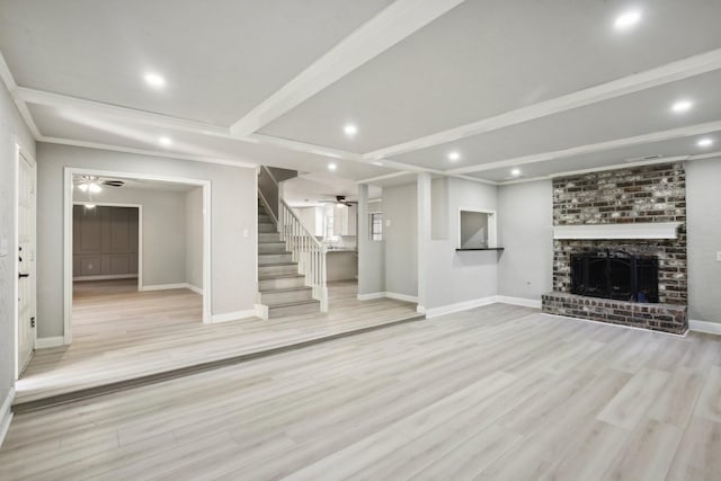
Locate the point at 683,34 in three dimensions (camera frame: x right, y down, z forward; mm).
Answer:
(1864, -1191, 1995)

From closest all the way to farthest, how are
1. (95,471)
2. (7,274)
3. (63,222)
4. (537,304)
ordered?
(95,471), (7,274), (63,222), (537,304)

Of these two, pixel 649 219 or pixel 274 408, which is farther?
pixel 649 219

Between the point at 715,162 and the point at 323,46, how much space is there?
18.5 ft

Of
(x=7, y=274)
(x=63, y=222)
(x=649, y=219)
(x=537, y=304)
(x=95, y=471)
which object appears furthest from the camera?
(x=537, y=304)

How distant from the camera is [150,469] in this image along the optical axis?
199 centimetres

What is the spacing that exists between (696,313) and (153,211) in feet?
35.1

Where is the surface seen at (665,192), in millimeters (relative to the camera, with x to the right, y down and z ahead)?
(4466, -710, 5062)

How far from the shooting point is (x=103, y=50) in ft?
7.15

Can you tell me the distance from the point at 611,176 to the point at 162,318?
24.6 ft

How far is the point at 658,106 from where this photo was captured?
303 cm

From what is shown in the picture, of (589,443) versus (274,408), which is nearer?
(589,443)

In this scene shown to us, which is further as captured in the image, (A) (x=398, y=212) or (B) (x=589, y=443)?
(A) (x=398, y=212)

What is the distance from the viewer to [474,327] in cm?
507

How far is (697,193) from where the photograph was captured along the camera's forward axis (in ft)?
15.8

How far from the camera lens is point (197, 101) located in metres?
3.02

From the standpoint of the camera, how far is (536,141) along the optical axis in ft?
13.6

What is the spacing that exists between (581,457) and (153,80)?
3.89 metres

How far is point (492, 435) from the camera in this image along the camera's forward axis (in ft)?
7.64

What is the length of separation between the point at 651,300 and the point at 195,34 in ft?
21.4

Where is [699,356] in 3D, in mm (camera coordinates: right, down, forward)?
(3757, 1288, 3834)

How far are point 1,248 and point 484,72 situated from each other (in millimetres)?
3660

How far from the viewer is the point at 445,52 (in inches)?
86.4
